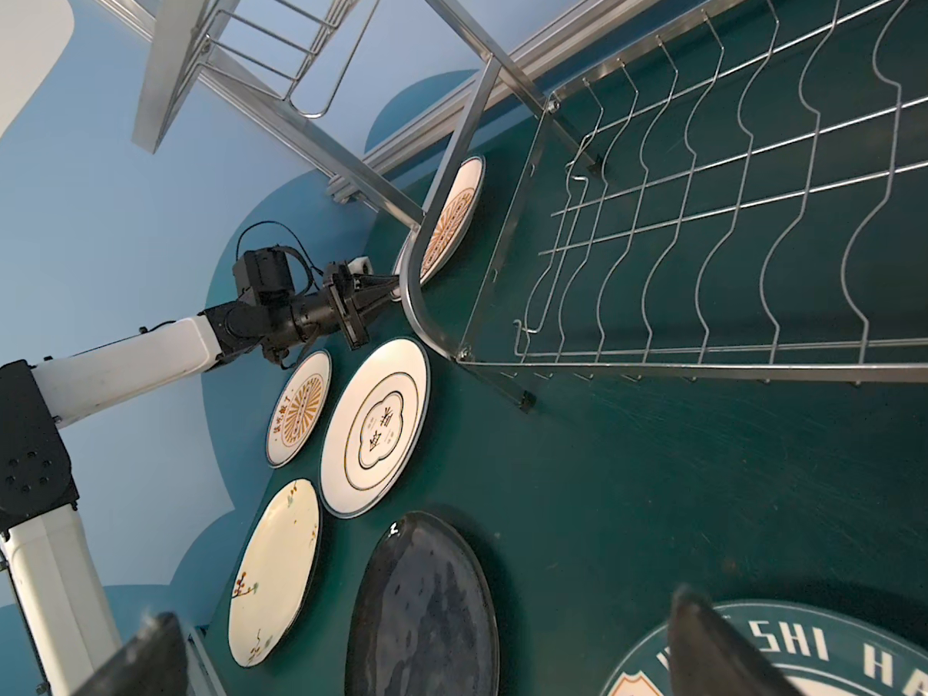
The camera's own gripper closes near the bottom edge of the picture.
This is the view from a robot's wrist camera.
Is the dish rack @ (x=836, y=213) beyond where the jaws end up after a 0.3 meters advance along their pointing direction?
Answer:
No
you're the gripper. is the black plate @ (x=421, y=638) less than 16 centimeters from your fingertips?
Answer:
No
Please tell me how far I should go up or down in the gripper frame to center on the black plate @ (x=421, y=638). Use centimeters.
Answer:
Move 29.0 centimeters down.
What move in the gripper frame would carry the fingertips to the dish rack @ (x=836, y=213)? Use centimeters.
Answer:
Move the gripper 23.8 centimeters to the right, 2.1 centimeters up and 23.2 centimeters forward.
